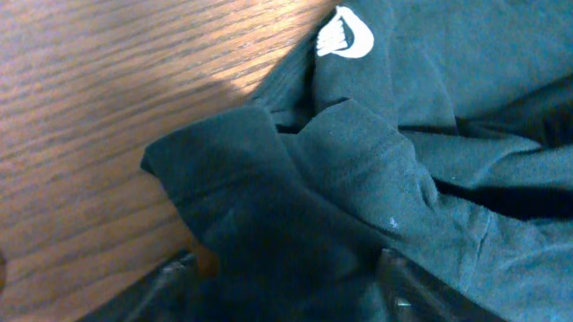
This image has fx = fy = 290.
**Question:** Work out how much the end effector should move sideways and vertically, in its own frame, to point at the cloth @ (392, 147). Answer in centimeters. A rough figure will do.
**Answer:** right 4 centimeters / up 3 centimeters

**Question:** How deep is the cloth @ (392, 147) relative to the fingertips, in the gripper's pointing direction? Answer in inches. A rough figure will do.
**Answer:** about 1 inch

